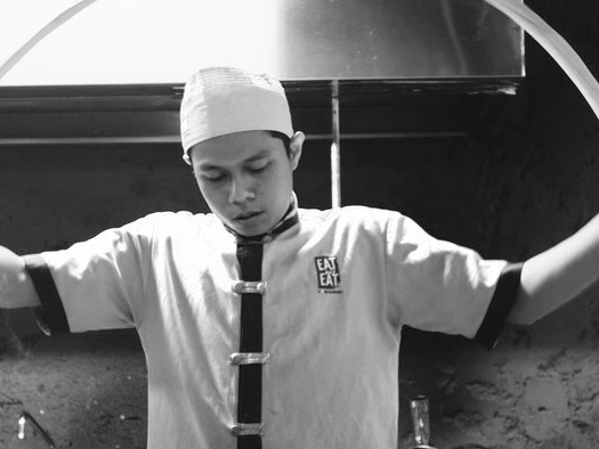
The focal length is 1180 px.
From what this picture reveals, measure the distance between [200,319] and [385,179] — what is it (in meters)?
1.45

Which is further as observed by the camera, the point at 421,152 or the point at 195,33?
the point at 421,152

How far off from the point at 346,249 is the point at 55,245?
1461 mm

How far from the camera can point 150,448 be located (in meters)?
2.30

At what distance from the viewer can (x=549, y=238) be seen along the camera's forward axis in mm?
3591

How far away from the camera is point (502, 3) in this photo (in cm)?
181

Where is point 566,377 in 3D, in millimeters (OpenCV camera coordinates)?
(794, 458, 3567)

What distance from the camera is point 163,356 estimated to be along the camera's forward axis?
231 cm

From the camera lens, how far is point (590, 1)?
3695mm

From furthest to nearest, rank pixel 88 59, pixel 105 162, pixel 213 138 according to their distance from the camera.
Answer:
1. pixel 105 162
2. pixel 88 59
3. pixel 213 138

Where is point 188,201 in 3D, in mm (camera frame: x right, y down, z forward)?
(-336, -71, 3586)

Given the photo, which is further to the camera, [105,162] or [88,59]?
[105,162]

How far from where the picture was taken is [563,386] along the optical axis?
3561 millimetres

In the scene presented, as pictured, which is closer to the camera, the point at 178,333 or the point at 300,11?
the point at 178,333

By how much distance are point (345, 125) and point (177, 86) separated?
648mm

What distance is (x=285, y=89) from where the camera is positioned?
3055 millimetres

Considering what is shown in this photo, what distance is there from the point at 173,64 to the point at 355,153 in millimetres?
808

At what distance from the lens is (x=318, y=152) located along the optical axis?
142 inches

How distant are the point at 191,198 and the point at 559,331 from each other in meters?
1.18

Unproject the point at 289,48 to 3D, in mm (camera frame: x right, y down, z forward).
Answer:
(-27, -451, 3047)

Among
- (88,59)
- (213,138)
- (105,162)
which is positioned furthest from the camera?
(105,162)

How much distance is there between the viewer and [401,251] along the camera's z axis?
2.31 meters

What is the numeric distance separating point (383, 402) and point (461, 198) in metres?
1.44
